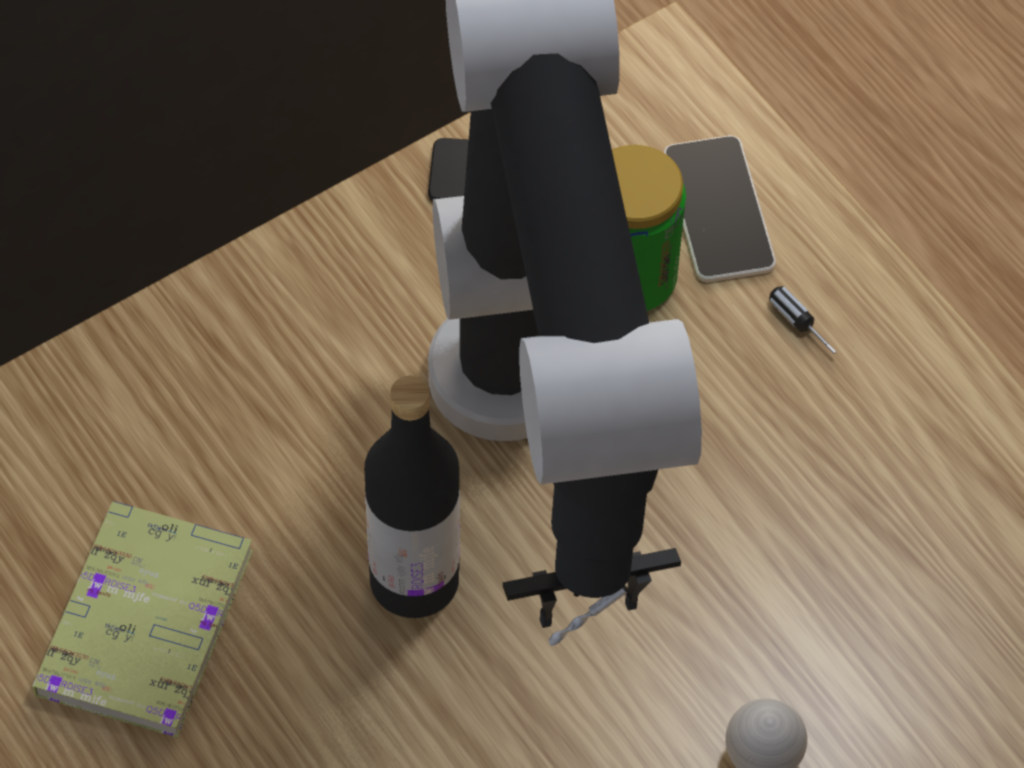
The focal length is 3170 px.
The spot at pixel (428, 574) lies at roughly 2.61 m from the camera.
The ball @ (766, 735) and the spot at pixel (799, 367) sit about 0.40 m from each other.
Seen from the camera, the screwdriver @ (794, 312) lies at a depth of 2.82 m.
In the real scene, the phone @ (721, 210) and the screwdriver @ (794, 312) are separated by 0.13 m, point to point.
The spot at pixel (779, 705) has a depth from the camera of 2.56 m.
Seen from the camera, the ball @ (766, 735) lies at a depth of 2.55 m.
